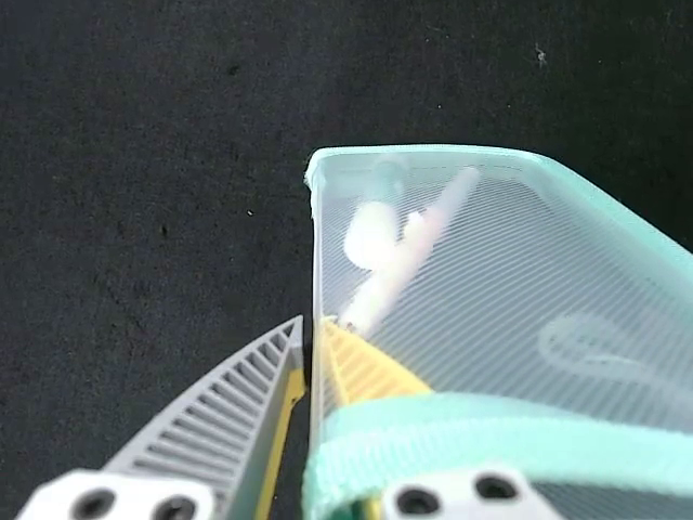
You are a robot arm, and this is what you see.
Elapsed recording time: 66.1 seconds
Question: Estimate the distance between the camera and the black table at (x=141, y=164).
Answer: 23.8 cm

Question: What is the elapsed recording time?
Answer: The elapsed recording time is 66.1 seconds.

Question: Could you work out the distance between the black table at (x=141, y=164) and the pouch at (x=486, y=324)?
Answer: 17.4 cm

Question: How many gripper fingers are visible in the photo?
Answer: Two

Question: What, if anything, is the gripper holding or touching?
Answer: The gripper has the side edge of a translucent mesh pouch between its fingers.

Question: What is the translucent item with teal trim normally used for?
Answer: Storing and carrying small items

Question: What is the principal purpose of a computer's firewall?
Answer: A firewall monitors network traffic and blocks unauthorised connections.

